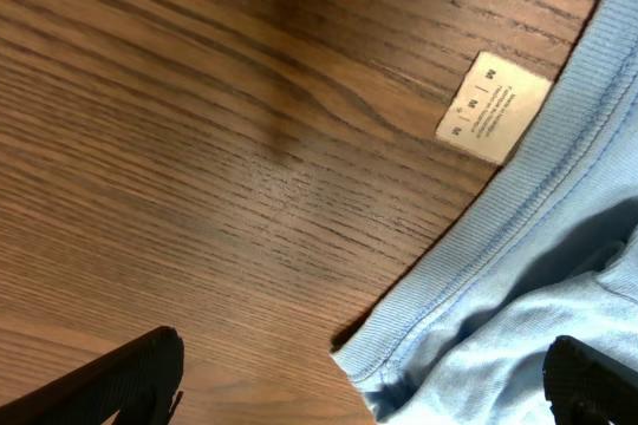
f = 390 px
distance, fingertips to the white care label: 7.7 centimetres
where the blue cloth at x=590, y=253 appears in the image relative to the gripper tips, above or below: above
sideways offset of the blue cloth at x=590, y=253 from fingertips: right by 7.6 centimetres
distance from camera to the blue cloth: 12.9 centimetres
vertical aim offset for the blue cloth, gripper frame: up by 0.4 centimetres
